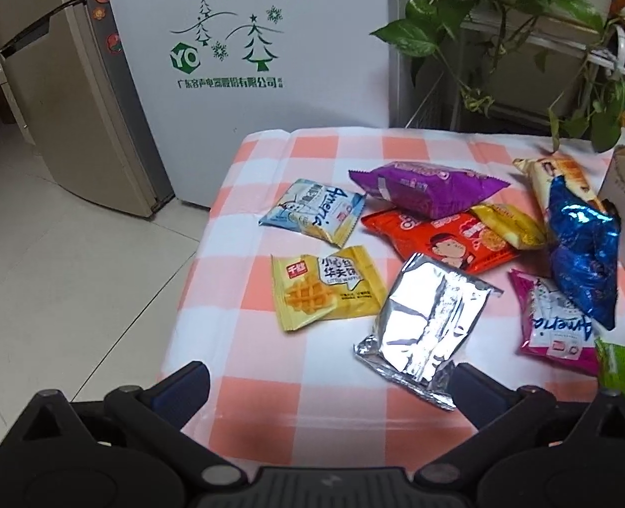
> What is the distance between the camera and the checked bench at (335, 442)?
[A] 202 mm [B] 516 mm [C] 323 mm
A
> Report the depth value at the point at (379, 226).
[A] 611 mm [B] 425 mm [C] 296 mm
C
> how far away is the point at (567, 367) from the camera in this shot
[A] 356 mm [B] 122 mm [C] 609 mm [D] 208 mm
D
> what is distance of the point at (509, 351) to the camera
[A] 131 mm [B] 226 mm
B
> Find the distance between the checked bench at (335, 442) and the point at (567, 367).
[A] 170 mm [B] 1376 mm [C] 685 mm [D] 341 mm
A
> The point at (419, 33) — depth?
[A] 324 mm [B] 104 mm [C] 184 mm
A
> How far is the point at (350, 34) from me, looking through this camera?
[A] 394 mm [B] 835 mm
A
